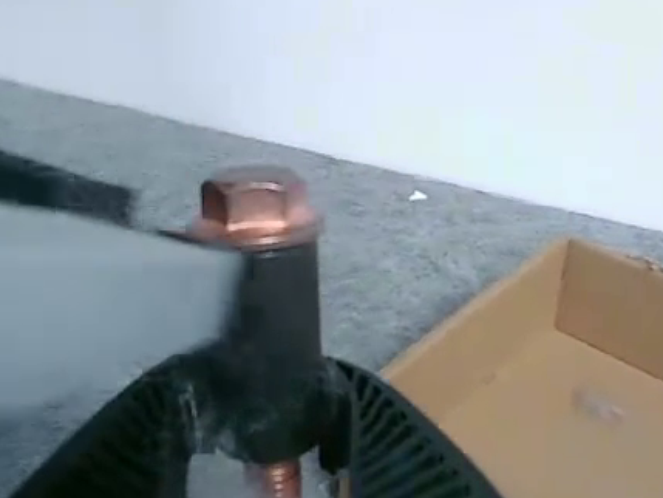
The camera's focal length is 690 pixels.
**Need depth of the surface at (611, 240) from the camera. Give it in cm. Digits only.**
41.6

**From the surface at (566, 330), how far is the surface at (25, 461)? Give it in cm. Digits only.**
24.1

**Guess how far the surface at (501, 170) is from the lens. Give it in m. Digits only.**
0.463

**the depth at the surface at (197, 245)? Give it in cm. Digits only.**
10.4

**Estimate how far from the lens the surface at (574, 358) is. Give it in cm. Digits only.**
32.1

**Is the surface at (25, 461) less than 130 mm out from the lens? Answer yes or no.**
No

